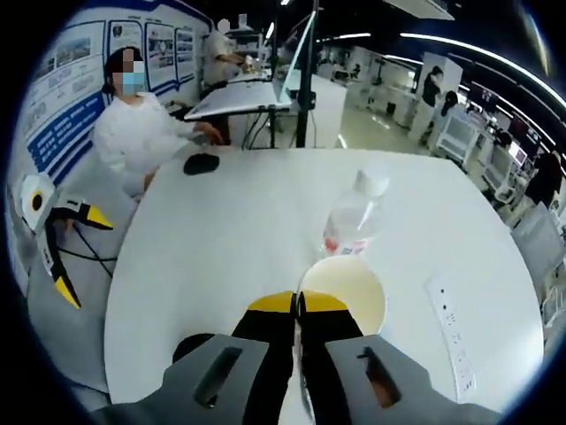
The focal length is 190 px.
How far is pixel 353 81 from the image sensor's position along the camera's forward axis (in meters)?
3.771

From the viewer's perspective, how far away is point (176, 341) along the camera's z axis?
16.7 cm

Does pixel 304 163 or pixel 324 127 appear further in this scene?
pixel 324 127

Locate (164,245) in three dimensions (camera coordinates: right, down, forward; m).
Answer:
(-0.232, 0.071, 0.274)

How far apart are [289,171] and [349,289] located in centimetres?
36.0

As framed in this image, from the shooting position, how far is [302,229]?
327 mm

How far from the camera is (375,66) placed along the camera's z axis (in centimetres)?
337.2

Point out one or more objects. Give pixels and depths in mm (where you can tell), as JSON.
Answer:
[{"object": "paper cup", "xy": [343, 288], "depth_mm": 122}, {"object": "white power strip", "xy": [451, 332]}, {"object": "bottle", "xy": [352, 219], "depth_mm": 181}]

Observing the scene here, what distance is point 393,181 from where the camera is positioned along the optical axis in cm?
45.7

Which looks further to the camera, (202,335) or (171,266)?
(171,266)

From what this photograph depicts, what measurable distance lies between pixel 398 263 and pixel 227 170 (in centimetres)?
42.5

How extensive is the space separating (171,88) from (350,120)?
3.271 metres

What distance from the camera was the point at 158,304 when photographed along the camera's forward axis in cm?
19.9

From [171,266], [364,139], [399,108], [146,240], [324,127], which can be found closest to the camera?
[171,266]

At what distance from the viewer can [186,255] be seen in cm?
26.8

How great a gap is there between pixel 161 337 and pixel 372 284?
0.281 meters

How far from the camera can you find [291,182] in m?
0.416

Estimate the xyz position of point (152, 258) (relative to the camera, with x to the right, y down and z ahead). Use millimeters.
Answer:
(-249, 91, 251)
